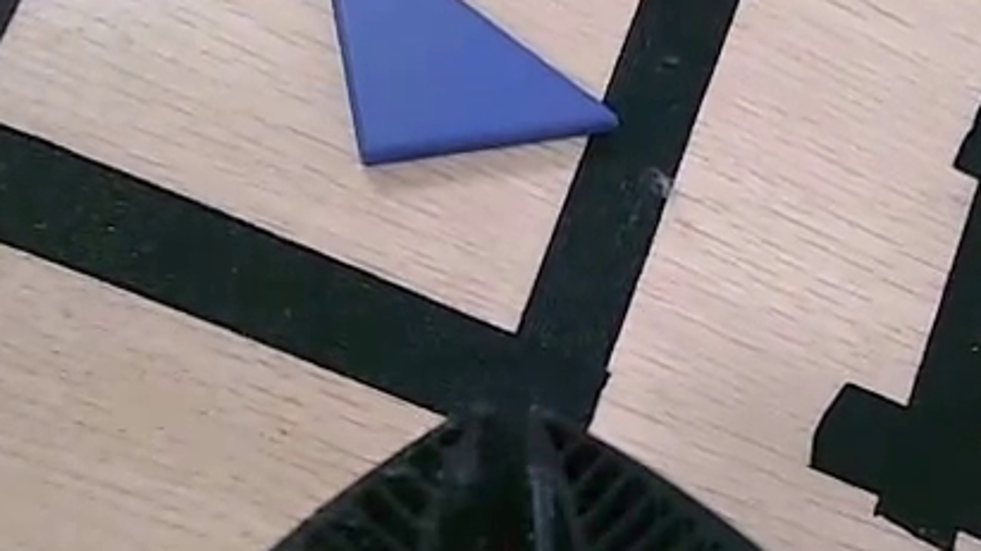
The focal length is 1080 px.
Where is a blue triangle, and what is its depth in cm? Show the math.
Position in the image: (428, 53)
Edge pixels: (359, 157), (471, 5)
Size in the image = √((471 − 359)² + (157 − 5)²) = 189 px
True size ≈ 3.4 cm
Distance = focal length × true size ÷ size in the image = 1080 × 3.4 ÷ 189 = 19.4 cm
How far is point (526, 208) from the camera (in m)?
0.202
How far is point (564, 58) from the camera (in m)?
0.207
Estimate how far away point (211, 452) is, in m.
0.186
